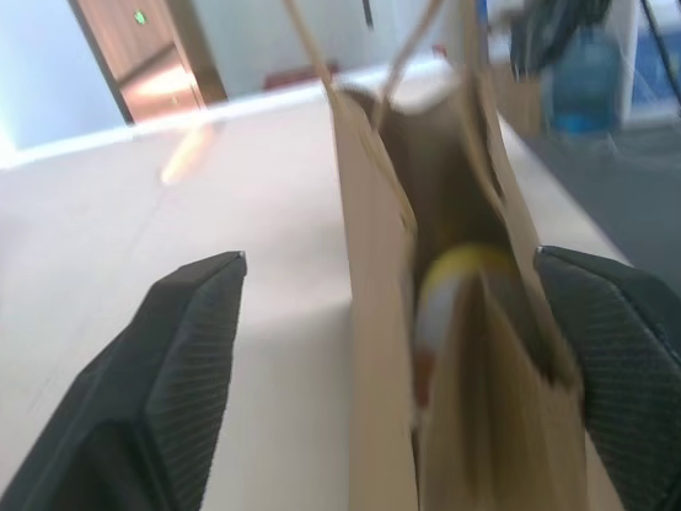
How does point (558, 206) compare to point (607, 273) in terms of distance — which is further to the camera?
point (558, 206)

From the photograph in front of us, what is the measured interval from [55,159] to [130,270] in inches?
18.91

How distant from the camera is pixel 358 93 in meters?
0.145

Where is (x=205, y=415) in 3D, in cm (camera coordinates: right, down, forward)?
(-2.0, 2.4, 7.3)

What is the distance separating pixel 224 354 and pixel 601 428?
0.206 ft

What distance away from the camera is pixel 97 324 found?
0.370 metres

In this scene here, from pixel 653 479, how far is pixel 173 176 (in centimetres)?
59.6

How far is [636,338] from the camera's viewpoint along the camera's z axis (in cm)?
6.7

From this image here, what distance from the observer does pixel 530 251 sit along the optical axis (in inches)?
4.05

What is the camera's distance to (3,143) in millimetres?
863

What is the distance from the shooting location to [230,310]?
0.091m

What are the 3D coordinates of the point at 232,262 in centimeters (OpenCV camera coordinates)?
(-2.1, 0.1, 9.3)

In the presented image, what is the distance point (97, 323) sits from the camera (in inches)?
14.61

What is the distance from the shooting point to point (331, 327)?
0.306m

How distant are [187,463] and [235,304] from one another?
3.4 cm

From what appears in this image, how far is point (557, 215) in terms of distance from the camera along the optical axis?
14.11 inches

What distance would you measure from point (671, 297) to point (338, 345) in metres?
0.233

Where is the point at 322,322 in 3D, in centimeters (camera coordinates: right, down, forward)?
(-1.1, 4.3, 31.1)

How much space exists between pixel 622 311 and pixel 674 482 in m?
0.023

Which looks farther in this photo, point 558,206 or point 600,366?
point 558,206
